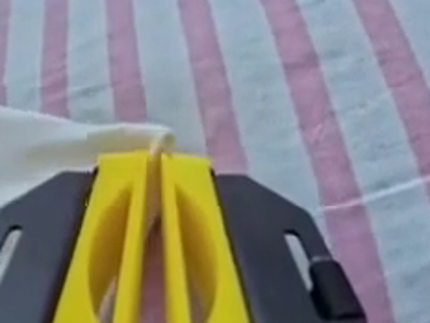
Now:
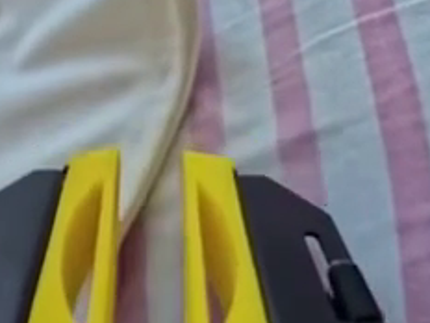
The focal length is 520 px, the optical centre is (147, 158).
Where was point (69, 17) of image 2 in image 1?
out of view
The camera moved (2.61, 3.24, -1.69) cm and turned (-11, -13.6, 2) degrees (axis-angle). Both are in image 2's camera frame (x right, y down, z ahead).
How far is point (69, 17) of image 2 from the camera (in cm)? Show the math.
In image 1: out of view, so can't triangulate
Depth by eye: about 24.5 cm
